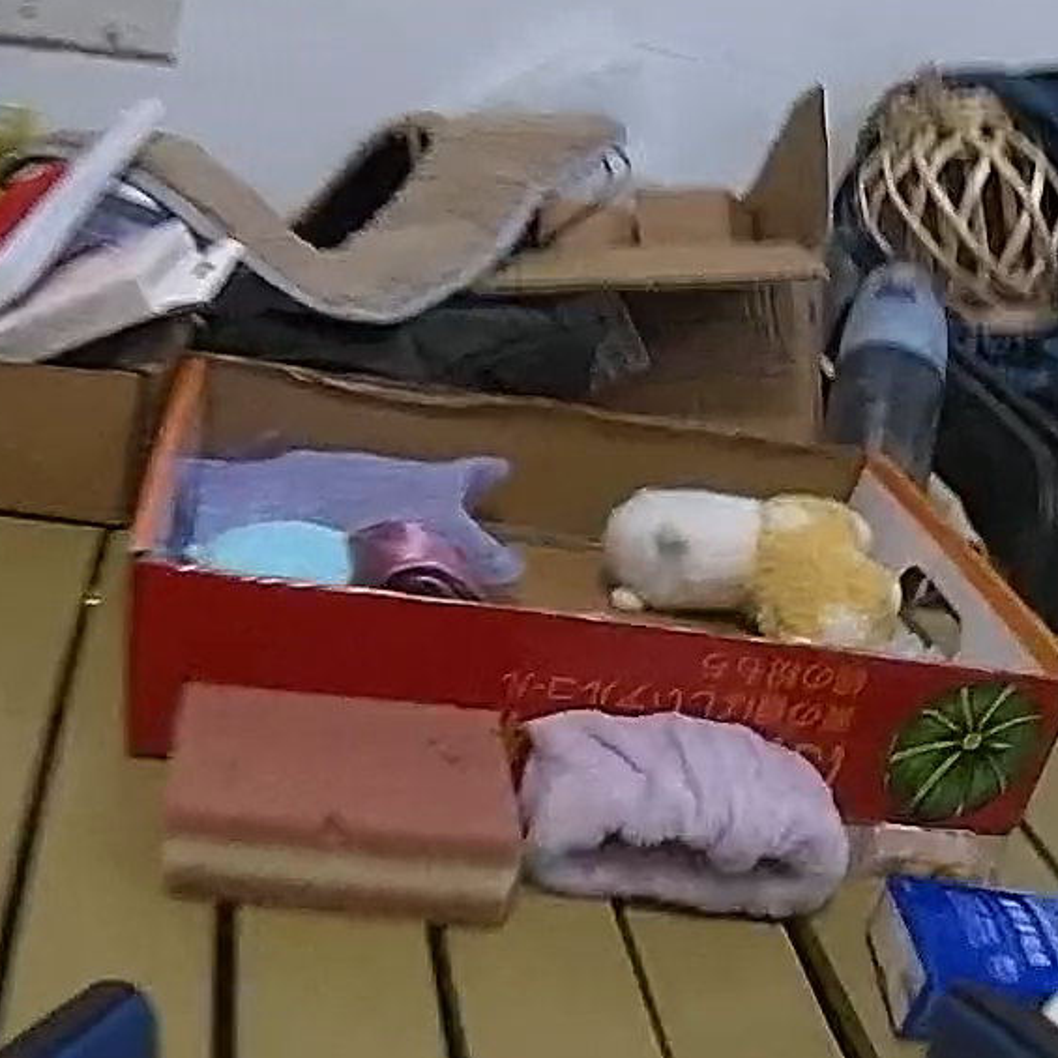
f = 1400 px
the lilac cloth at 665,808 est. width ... 59 millimeters
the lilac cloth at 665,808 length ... 100 millimeters
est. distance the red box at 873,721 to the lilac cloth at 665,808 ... 102 millimeters
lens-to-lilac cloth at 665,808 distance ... 408 millimeters
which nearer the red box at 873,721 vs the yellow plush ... The red box
